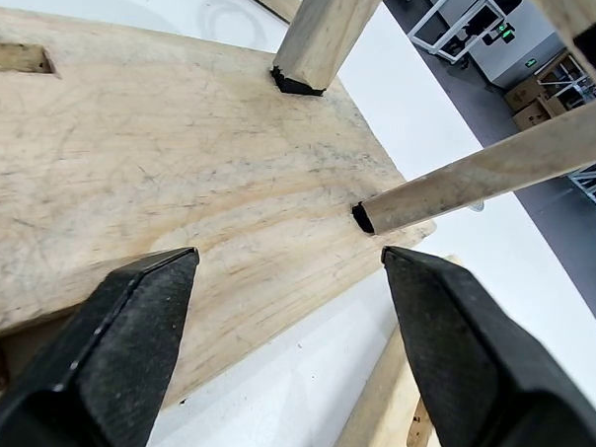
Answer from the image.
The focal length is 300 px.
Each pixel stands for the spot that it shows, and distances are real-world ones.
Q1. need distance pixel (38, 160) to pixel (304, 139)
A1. 112 millimetres

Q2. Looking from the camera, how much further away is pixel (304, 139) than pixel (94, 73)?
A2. 54 millimetres

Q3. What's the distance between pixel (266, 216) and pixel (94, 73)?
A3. 80 millimetres

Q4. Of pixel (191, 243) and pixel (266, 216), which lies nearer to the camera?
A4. Pixel (191, 243)

